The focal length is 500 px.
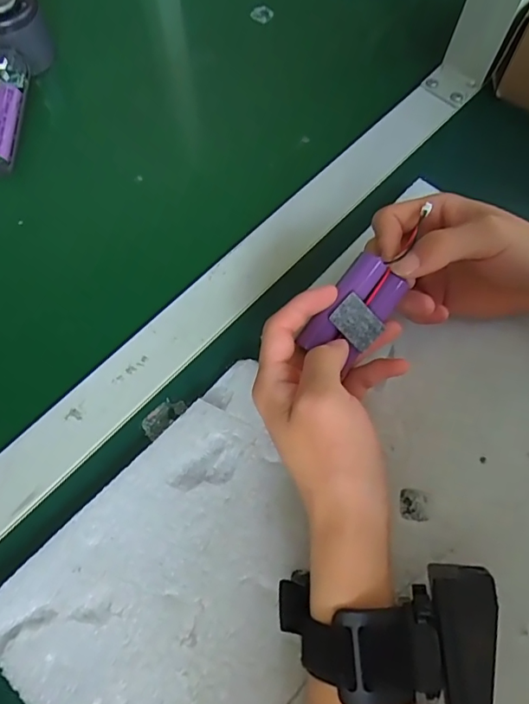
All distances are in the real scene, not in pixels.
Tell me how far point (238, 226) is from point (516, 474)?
3.463ft

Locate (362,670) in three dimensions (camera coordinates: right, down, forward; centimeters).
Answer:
(3.9, 12.9, 20.8)

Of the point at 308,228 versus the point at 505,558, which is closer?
the point at 505,558

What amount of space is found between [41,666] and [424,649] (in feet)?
0.621

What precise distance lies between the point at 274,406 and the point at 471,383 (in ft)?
0.479

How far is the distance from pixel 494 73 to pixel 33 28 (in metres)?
0.390

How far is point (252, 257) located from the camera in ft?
1.188

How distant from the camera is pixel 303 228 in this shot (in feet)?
1.248

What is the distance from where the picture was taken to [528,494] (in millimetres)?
297

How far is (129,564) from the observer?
27.4 centimetres

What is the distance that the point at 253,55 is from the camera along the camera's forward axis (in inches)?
34.66

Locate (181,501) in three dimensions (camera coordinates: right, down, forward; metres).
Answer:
(-0.048, 0.086, 0.288)

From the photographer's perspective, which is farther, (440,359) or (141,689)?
(440,359)

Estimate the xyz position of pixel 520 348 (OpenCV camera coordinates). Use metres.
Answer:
(0.168, -0.003, 0.332)

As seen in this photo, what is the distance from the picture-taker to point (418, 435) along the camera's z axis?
309mm

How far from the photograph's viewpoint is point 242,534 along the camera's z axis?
28.4 cm

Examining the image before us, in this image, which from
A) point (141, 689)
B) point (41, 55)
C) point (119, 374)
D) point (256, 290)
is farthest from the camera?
point (41, 55)

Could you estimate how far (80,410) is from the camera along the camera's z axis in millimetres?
315

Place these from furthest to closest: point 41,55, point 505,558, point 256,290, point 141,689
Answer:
point 41,55 → point 256,290 → point 505,558 → point 141,689

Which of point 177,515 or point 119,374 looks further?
point 119,374

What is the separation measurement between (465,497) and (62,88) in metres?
0.487

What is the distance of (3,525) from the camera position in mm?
290

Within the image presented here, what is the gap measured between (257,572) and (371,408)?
11.7cm
